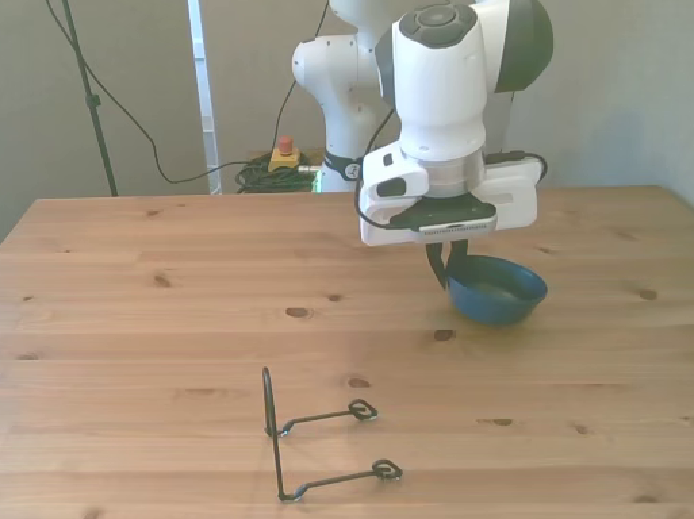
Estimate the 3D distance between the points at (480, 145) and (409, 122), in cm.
8.1
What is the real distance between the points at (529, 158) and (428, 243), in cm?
14.6
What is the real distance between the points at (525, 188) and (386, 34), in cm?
22.2
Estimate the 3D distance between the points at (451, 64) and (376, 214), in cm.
19.2
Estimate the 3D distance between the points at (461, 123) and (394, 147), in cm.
10.3
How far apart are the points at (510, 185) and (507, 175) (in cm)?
1.3
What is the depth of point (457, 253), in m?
0.643
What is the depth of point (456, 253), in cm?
64.3
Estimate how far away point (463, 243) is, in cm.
63.3
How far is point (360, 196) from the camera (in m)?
0.608
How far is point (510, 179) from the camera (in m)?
0.562
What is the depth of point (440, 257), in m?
0.649
